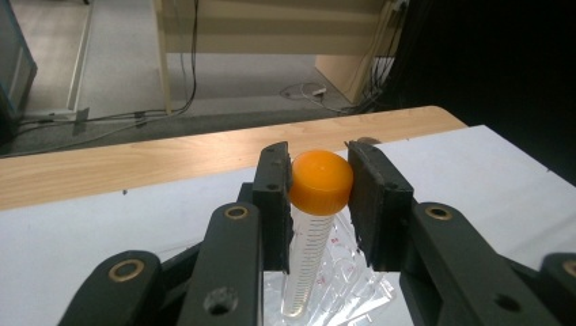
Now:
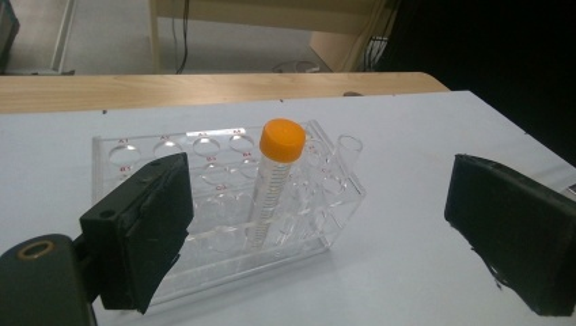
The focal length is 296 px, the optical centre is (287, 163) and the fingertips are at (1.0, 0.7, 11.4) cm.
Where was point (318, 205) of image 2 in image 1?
[346, 317]
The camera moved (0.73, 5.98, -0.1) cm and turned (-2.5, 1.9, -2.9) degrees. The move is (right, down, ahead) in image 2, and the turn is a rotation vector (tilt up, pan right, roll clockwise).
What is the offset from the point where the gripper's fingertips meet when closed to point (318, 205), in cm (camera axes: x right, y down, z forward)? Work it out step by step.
Same point in image 1: (346, 317)
Lens distortion: small
With the camera's turn undone = (346, 317) rotated by (2.5, -1.9, 2.9) degrees = (327, 303)
Parallax in y = 303 - 205 = 98 px
Pixels from centre = 303 - 163 = 140 px
Depth = (focal length * move down - pixels from centre * move ahead) / parallax = (296 * 5.98 - 140 * (-0.1)) / 98 = (1770.08 - (-14)) / 98 = 1784.08 / 98 = 18.2 cm
Right of the camera = (x - centre x) * depth / focal length = (318 - 287) * 18.2 / 296 = 1.9 cm
Down from the camera = (y - centre y) * depth / focal length = (205 - 163) * 18.2 / 296 = 2.6 cm
Offset = (right, down, depth) - fingertips = (1.9, 2.6, 18.2) - (1.0, 0.7, 11.4) = (0.9, 1.9, 6.8) cm
Between the fingers? no
